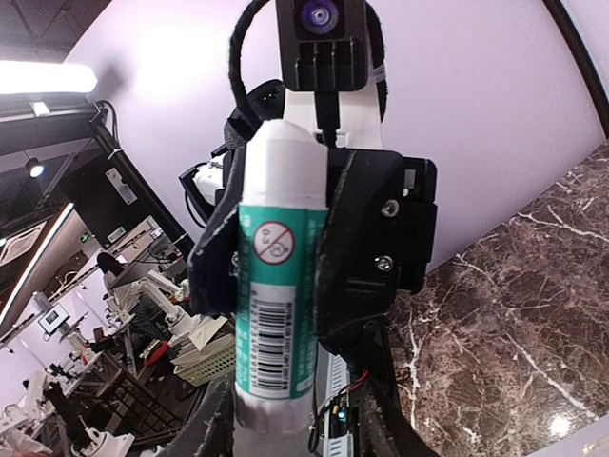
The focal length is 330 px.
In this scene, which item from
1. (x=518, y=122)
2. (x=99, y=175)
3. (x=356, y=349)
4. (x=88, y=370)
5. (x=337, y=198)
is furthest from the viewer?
(x=88, y=370)

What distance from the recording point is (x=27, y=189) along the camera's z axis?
10.127 feet

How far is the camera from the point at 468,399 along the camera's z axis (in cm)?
33.6

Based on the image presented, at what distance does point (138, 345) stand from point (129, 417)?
1.00 m

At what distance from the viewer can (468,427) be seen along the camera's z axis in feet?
0.99

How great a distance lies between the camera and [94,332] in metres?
2.85

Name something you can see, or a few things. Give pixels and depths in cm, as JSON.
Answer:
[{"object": "glue stick", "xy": [276, 286], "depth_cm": 7.7}]

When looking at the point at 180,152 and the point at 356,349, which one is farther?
the point at 180,152

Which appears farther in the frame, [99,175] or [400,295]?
[99,175]

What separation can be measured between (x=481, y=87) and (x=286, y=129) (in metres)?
0.65

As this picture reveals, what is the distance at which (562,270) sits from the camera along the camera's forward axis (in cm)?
37.5

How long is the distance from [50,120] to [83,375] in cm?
292.8

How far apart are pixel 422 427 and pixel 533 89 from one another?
0.67 meters

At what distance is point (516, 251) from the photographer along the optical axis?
0.49 m

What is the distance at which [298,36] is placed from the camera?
0.12 meters

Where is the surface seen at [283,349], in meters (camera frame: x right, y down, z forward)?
(-0.003, 0.030, 0.078)

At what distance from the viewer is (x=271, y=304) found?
0.253 feet

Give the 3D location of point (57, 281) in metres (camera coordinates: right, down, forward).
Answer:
(-3.377, 0.739, 3.744)
